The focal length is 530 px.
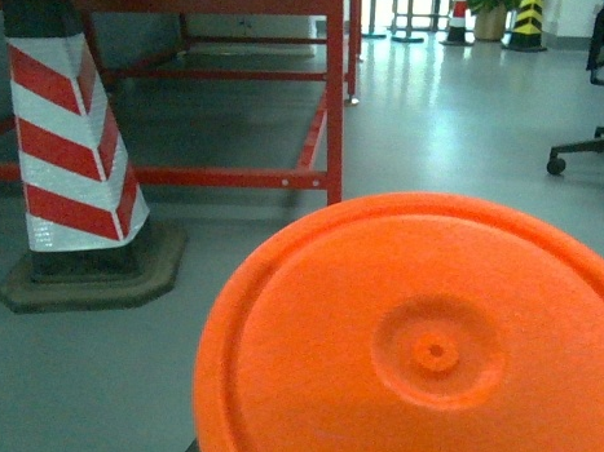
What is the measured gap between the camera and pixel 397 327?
6.3 centimetres

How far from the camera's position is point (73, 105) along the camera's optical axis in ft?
3.417

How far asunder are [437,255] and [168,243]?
1.277 meters

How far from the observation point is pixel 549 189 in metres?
1.644

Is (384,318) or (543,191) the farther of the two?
(543,191)

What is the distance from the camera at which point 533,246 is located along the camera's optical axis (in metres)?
0.063

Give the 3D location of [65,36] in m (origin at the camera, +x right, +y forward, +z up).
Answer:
(-0.429, 1.016, 0.343)

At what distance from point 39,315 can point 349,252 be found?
1.172 metres

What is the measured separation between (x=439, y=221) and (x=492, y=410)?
24 millimetres

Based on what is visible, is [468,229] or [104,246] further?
[104,246]

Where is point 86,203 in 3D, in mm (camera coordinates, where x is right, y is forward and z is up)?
(-436, 1100, 44)

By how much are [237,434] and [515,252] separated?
4.1 centimetres

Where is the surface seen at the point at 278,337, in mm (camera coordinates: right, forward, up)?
(-3, 63, -14)

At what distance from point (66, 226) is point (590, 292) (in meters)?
1.171

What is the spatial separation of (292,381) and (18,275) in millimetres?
1276

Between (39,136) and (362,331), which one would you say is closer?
(362,331)

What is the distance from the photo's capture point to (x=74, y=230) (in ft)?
3.656

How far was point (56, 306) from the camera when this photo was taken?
1.099 metres

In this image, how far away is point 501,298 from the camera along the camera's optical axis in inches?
2.42

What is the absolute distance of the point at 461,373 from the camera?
6.1 centimetres

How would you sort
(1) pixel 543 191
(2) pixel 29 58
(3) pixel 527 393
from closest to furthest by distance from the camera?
(3) pixel 527 393 → (2) pixel 29 58 → (1) pixel 543 191

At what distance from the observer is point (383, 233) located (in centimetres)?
6.6

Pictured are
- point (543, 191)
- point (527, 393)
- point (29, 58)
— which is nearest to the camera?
point (527, 393)
